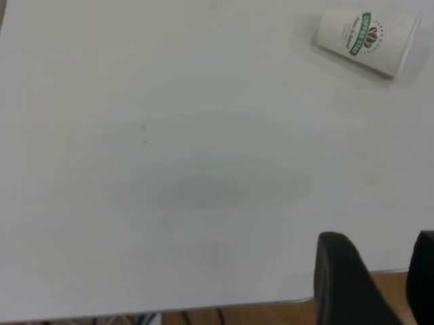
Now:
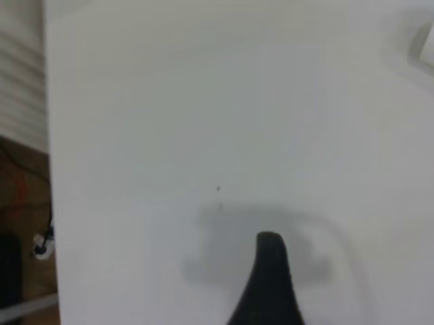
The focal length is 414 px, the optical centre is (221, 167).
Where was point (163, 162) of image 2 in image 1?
[98, 101]
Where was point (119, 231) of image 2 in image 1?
[40, 154]
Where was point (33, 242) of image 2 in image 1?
out of view
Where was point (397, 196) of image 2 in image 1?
[302, 142]
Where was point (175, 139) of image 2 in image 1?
[113, 84]
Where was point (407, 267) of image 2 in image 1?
[308, 198]
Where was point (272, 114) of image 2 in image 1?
[203, 74]
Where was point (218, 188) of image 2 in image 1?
[146, 125]
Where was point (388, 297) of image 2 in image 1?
[290, 223]
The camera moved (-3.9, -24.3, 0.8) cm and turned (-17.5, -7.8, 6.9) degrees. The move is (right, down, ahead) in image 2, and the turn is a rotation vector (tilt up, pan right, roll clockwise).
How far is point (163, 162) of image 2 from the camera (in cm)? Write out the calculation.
Match in image 1: (98, 101)
Lens distortion: small
With the camera's turn undone = (98, 101) rotated by (17.5, 7.8, -6.9) degrees = (134, -21)
Shift in y = -21 - 162 = -183 px
Pixels from centre = -21 - 167 = -188 px
Depth = (focal length * move down - pixels from centre * move ahead) / shift = (414 * (-24.3) - (-188) * 0.8) / (-183) = (-10060.2 - (-150.4)) / (-183) = -9909.8 / (-183) = 54.2 cm
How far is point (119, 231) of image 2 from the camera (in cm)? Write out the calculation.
Match in image 1: (40, 154)
Lens distortion: small
With the camera's turn undone = (40, 154) rotated by (17.5, 7.8, -6.9) degrees = (89, 45)
Shift in y = 45 - 231 = -186 px
Pixels from centre = 45 - 167 = -122 px
Depth = (focal length * move down - pixels from centre * move ahead) / shift = (414 * (-24.3) - (-122) * 0.8) / (-186) = (-10060.2 - (-97.6)) / (-186) = -9962.6 / (-186) = 53.6 cm
